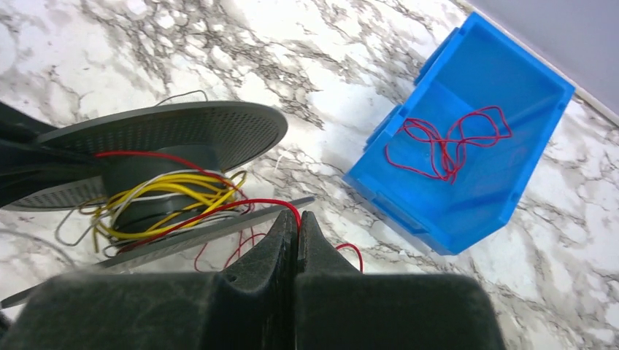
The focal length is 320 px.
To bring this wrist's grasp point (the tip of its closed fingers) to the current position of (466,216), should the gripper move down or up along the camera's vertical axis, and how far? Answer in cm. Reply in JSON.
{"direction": "down", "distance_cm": 2.7}

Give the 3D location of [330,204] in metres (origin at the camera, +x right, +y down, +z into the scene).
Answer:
(0.024, 0.035, 0.399)

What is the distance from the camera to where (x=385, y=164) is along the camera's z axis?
42.1cm

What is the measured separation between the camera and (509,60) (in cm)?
37.9

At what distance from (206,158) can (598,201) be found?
56.6 centimetres

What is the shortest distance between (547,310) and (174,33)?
616 millimetres

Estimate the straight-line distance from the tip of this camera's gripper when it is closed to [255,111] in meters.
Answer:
0.081

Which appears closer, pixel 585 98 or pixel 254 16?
pixel 254 16

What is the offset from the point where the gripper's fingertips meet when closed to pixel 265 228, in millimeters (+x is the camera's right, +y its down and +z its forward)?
(-50, 43, 230)

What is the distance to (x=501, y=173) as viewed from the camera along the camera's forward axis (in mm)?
361

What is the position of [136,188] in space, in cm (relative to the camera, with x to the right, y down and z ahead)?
(-10.5, 0.7, 19.0)

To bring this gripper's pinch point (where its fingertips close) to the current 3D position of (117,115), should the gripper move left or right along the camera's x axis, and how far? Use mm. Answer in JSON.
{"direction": "left", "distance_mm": 85}

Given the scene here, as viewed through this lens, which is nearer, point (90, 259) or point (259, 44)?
point (90, 259)

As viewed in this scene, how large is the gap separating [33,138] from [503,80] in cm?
46.8

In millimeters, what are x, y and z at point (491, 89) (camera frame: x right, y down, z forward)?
(243, -118, 424)

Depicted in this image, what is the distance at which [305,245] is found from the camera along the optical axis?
0.322ft

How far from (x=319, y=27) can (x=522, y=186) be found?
337 millimetres

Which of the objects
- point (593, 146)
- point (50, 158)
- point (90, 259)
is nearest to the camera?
point (50, 158)

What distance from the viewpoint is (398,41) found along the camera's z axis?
480 millimetres

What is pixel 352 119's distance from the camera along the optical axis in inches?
17.07

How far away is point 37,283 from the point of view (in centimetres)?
32.6

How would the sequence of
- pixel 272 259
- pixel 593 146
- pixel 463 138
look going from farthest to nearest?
pixel 593 146 > pixel 463 138 > pixel 272 259

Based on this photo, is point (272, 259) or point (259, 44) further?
point (259, 44)

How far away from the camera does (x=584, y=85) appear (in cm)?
52.4

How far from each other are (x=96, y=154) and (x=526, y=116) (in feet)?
1.512

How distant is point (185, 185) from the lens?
0.200 meters

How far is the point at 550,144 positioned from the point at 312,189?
0.382 meters
